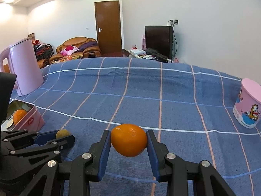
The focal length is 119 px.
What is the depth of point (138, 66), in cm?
30.8
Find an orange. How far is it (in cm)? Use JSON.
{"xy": [128, 140], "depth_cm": 10.3}
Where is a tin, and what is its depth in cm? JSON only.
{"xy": [29, 122], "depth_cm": 17.2}
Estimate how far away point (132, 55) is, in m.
2.09
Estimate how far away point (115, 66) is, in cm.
32.5
